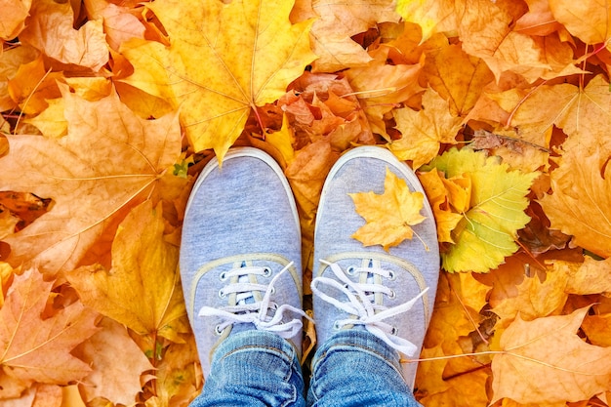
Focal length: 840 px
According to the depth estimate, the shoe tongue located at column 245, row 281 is 0.667 m from the camera.
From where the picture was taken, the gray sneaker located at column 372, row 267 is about 0.659 m away.
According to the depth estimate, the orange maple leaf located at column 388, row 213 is 0.644 m from the camera.
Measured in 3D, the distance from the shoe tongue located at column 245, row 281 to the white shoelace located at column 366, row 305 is 0.099 m.
